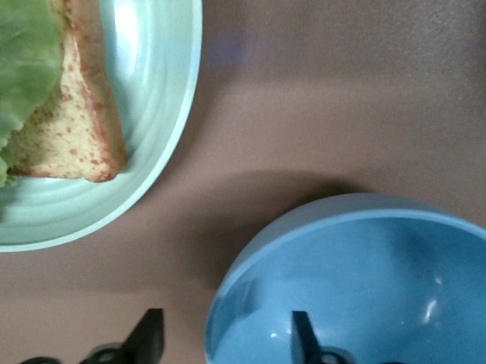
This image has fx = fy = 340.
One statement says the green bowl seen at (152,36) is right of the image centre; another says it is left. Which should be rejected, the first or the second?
The first
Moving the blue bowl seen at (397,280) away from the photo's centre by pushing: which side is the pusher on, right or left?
Left
